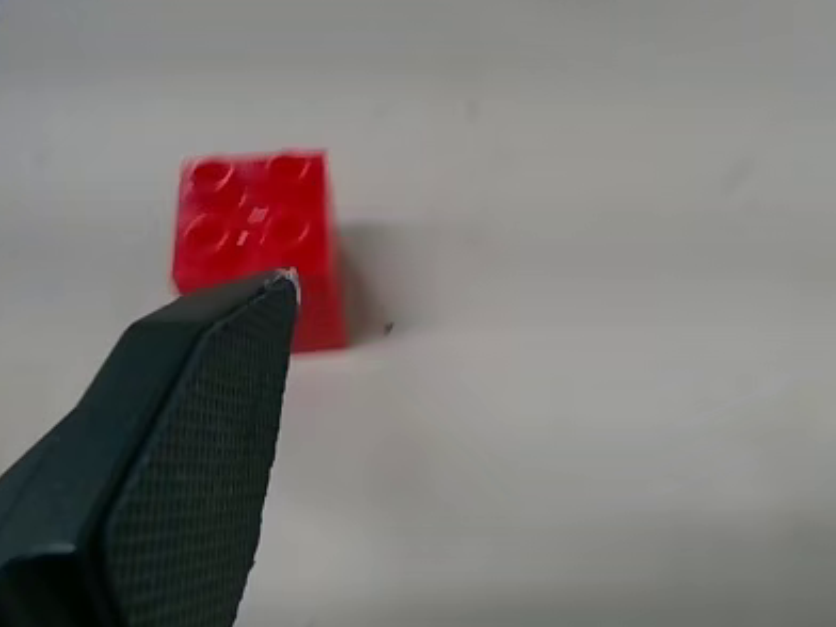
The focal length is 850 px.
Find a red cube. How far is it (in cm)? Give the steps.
Pixel: (256, 237)
Opposite edges: (174, 263), (335, 248)
Apparent span = sqrt((335 - 174)^2 + (263 - 248)^2) = 162 px
True span ≈ 3.1 cm
Distance from the camera = focal length * true span / apparent span = 850 * 3.1 / 162 = 16.3 cm
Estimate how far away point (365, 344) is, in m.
0.193
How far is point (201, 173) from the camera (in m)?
0.174
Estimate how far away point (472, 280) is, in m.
0.204
